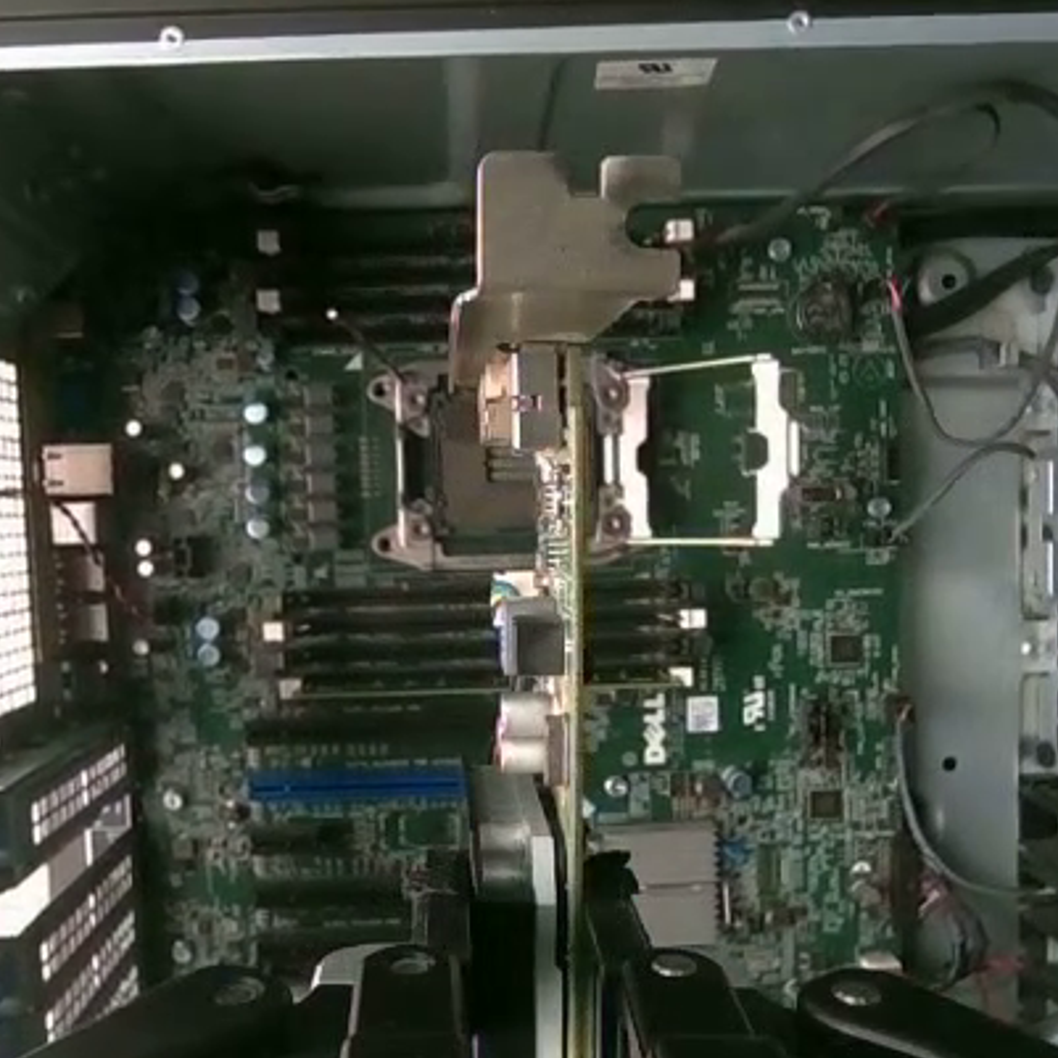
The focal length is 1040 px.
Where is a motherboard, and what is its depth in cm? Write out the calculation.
Position in the image: (331, 531)
Edge pixels: (133, 598), (895, 598)
Span in the image = 895 − 133 = 762 px
Physical span ≈ 28.1 cm
Distance = focal length × physical span ÷ span in the image = 1040 × 28.1 ÷ 762 = 38.4 cm
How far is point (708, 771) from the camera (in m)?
0.388
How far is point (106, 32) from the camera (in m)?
0.226
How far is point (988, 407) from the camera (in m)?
0.397
